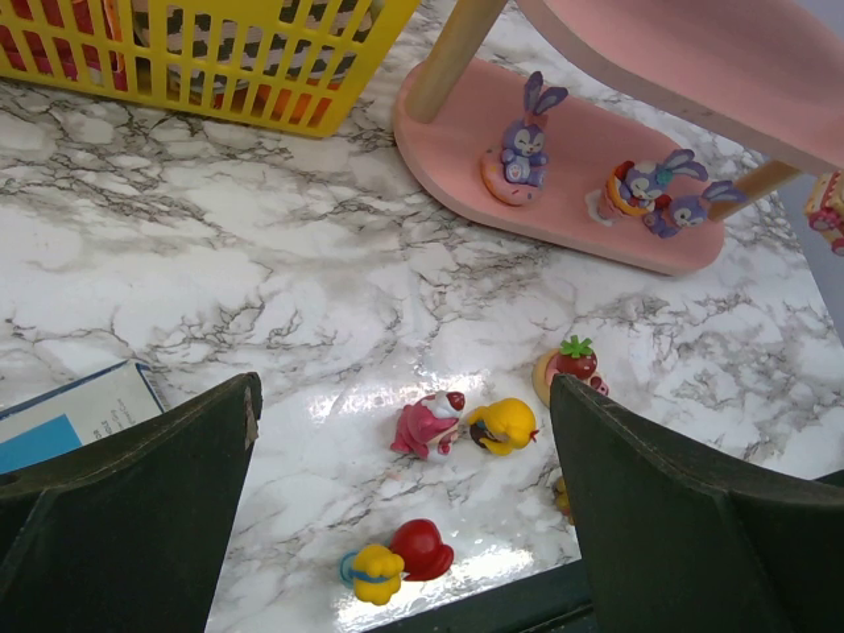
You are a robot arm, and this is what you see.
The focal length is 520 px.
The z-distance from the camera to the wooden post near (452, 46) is 374 millimetres.
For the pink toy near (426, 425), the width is 40 millimetres.
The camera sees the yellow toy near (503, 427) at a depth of 360 millimetres.
